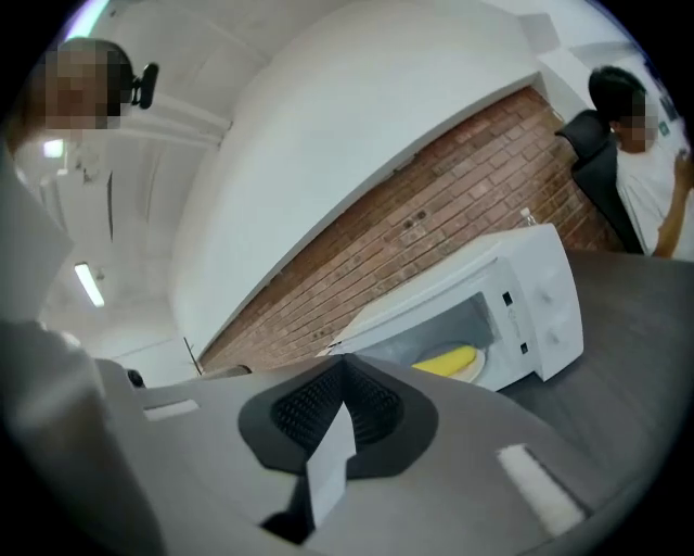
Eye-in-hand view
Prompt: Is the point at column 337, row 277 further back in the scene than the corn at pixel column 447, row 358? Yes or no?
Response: yes

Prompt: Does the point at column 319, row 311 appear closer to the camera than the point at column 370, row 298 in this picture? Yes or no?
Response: no

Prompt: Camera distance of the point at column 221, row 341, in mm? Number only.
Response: 1684

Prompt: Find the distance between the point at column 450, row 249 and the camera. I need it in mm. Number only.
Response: 615

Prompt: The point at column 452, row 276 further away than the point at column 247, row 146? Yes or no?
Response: no

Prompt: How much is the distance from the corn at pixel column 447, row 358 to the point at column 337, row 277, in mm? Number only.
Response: 638

